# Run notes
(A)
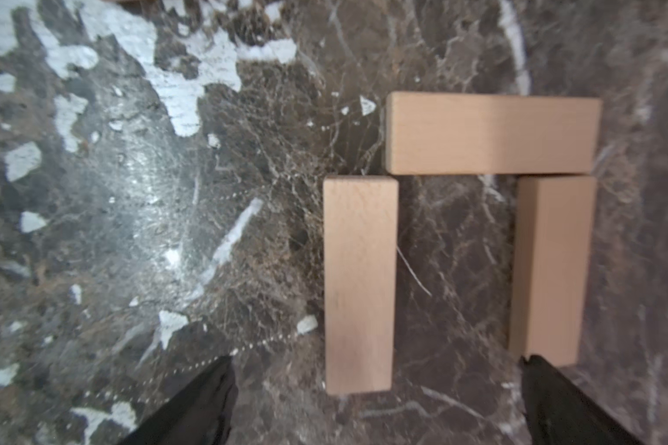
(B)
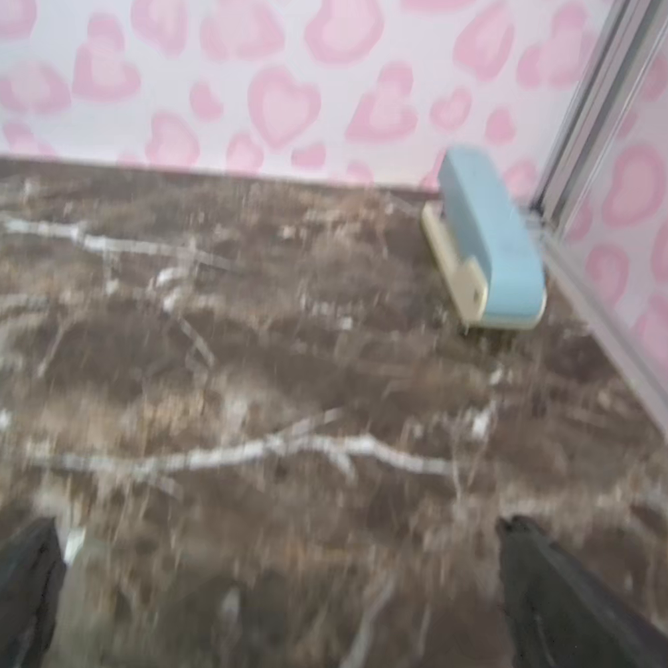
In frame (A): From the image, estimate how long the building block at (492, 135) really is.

About 9.1 centimetres.

